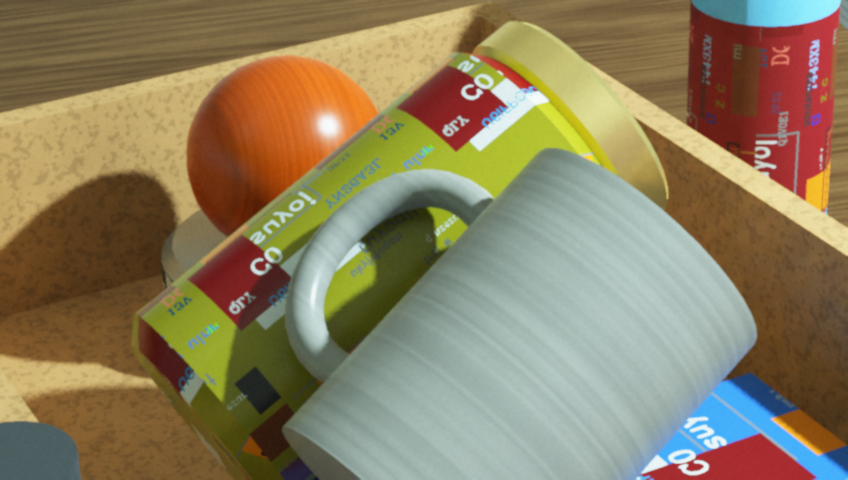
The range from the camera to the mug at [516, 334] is 50.6 cm.
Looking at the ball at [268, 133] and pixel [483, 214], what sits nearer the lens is pixel [483, 214].
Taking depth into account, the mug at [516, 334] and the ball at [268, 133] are 21.2 cm apart.
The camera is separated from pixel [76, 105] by 76.3 cm.
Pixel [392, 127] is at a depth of 59.6 cm.
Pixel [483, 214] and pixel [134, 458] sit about 20.5 cm from each other.
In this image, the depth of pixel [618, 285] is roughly 51.0 cm.
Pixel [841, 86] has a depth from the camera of 94.2 cm.
